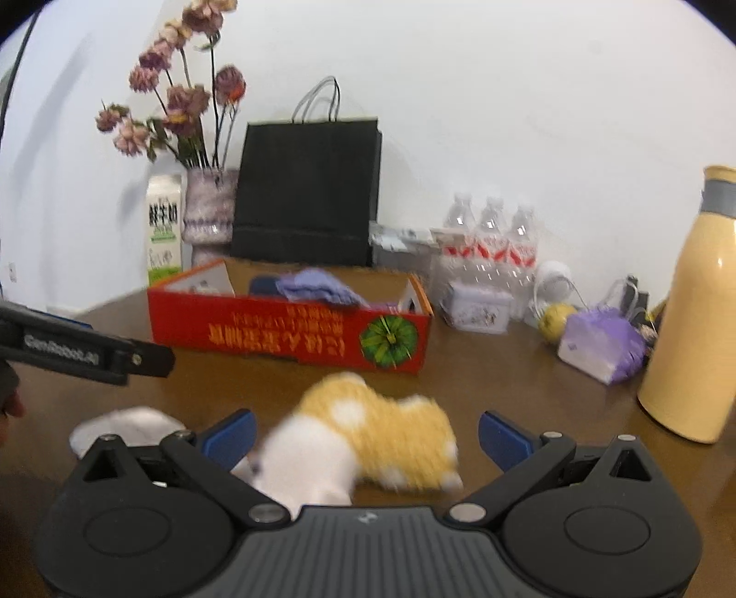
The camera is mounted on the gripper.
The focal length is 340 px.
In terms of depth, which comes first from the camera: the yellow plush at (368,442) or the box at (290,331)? yellow plush
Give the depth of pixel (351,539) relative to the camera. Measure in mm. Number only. 49
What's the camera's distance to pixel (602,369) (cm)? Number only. 37.9
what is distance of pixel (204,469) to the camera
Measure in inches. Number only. 2.7
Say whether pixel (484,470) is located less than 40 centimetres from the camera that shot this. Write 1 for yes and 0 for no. 1
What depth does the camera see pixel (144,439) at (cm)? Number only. 18.9
